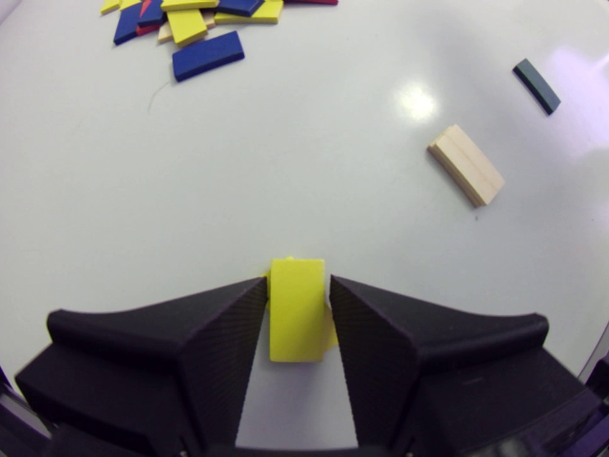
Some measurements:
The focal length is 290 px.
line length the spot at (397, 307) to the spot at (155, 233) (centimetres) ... 11.2
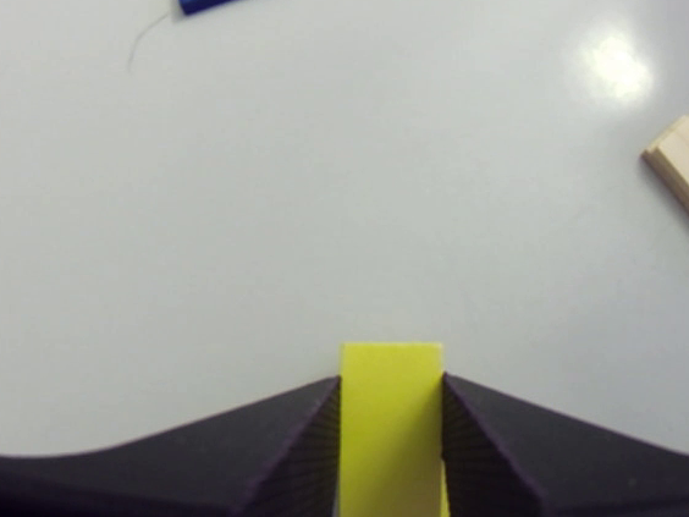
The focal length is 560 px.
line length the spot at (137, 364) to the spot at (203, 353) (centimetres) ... 1.9
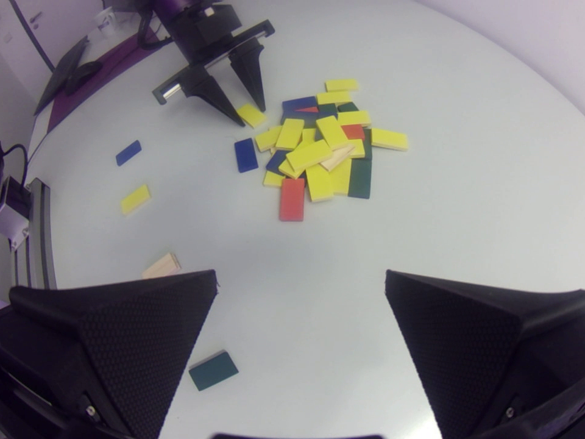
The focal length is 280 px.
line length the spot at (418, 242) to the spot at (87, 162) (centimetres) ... 47.7
